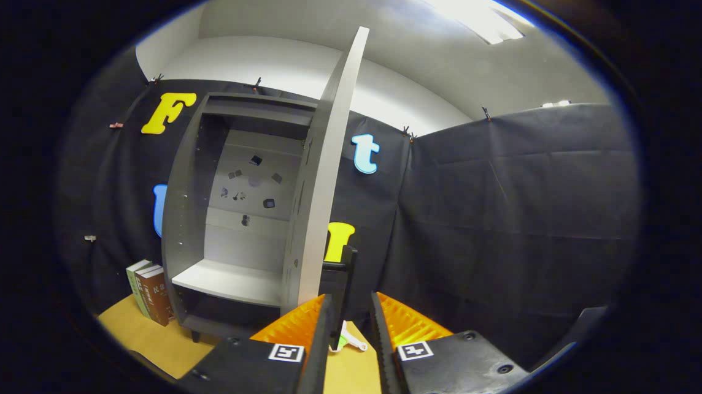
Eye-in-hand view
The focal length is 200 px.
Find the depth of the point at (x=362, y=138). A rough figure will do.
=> Roughly 127 centimeters.
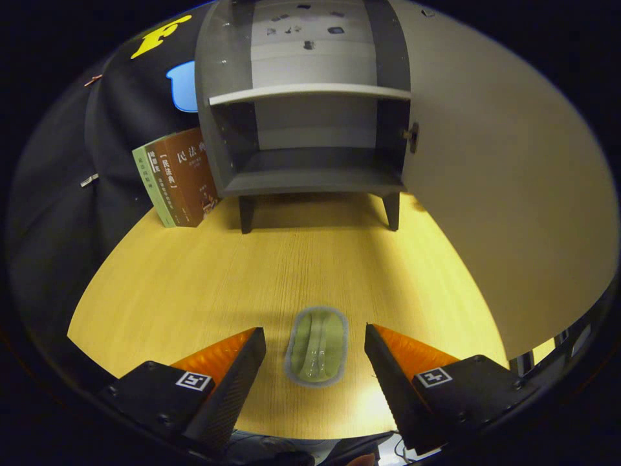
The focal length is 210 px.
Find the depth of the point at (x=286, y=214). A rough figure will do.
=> Roughly 54 centimeters.
